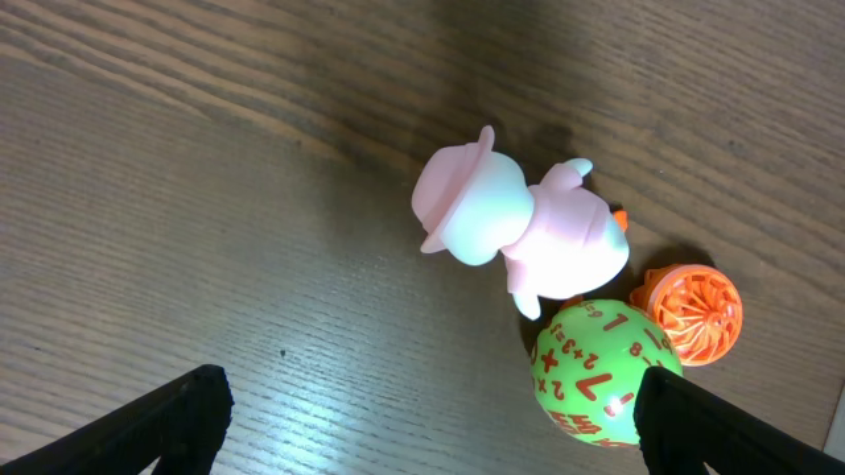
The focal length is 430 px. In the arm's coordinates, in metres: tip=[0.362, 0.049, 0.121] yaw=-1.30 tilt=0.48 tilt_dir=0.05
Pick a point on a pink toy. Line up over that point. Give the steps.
Pink toy: pixel (485, 215)
Spot straight below the gripper: (393, 305)
Gap right in the picture ≈ 0.036 m
Gap up in the picture ≈ 0.045 m
Picture right, in the arm's axes = (cos(yaw), sin(yaw)) = (cos(-1.30), sin(-1.30)) = (0.267, -0.964)
Picture up, in the arm's axes = (-sin(yaw), cos(yaw)) = (0.964, 0.267)
Move = gap right × picture right + gap up × picture up = 0.036 × (0.267, -0.964) + 0.045 × (0.964, 0.267) = (0.053, -0.023) m
Target = tip + move = (0.362, 0.049) + (0.053, -0.023) = (0.415, 0.026) m
Distance to move = √(0.053² + (-0.023)²) = 0.058 m
Lined up before the move (within 0.02 m)? 0.058 ≥ 0.02, so no
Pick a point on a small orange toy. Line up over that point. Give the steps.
Small orange toy: pixel (688, 296)
Spot straight below the gripper: (393, 305)
Gap right in the picture ≈ 0.148 m
Gap up in the picture ≈ 0.007 m
Picture right, in the arm's axes = (cos(yaw), sin(yaw)) = (cos(-1.30), sin(-1.30)) = (0.267, -0.964)
Picture up, in the arm's axes = (-sin(yaw), cos(yaw)) = (0.964, 0.267)
Move = gap right × picture right + gap up × picture up = 0.148 × (0.267, -0.964) + 0.007 × (0.964, 0.267) = (0.046, -0.141) m
Target = tip + move = (0.362, 0.049) + (0.046, -0.141) = (0.408, -0.092) m
Distance to move = √(0.046² + (-0.141)²) = 0.148 m
Lined up before the move (within 0.02 m)? 0.148 ≥ 0.02, so no
